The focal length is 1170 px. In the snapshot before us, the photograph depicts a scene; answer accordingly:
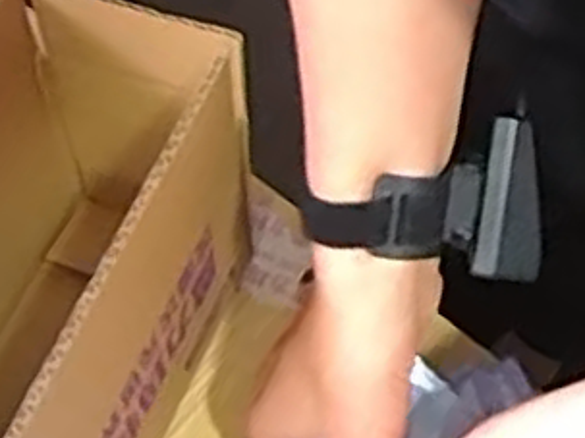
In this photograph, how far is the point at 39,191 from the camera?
0.624 m

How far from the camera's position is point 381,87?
44.5 centimetres

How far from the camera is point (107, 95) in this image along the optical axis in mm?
569

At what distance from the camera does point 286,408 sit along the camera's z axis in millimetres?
524

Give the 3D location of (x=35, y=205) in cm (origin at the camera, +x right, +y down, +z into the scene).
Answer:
(-13.9, -0.7, 62.4)

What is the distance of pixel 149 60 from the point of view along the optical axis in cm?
52.9

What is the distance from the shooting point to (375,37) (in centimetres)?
43.2

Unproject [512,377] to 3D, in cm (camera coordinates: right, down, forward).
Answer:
(11.3, 8.1, 61.2)

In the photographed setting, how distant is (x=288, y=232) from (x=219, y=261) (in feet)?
0.322

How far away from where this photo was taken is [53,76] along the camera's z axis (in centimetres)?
57.2

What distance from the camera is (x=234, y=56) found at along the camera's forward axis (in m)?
0.494

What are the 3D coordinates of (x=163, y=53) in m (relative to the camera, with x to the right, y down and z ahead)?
(-0.058, -0.074, 0.518)

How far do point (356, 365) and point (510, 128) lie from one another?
11.8 cm

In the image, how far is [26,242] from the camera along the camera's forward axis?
2.065ft
